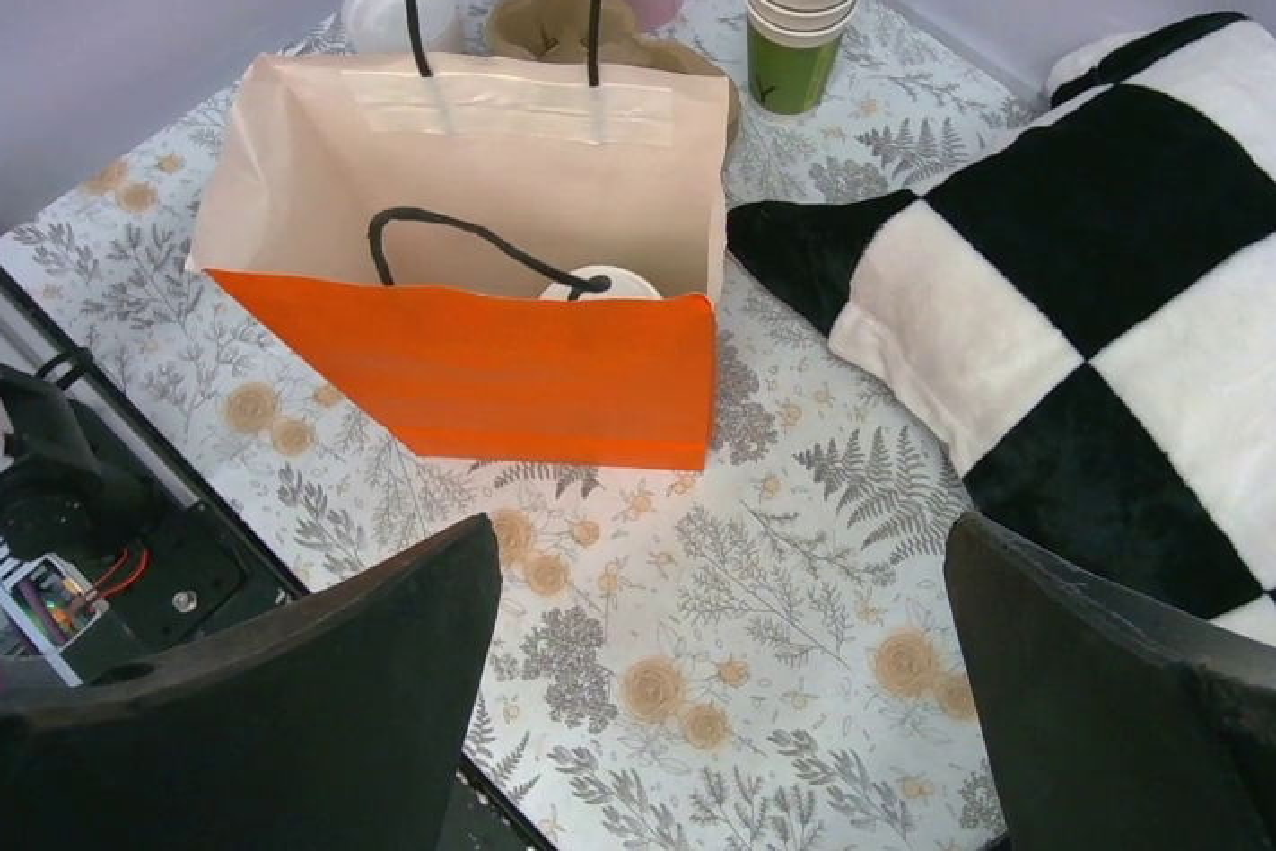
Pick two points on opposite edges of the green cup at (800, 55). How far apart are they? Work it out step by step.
Real size ≈ 6.9 cm
Endpoints: (748, 53), (834, 57)
Size in the image = √((834 - 748)² + (57 - 53)²) = 86 px
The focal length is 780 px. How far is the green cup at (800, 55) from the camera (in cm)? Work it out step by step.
Distance from the camera = focal length · real size / size in the image = 780 · 6.9 / 86 = 62.6 cm
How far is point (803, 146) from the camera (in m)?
0.672
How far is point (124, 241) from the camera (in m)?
0.610
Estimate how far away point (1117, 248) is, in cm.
43.2
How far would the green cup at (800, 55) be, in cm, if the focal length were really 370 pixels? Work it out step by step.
Distance from the camera = focal length · real size / size in the image = 370 · 6.9 / 86 = 29.7 cm
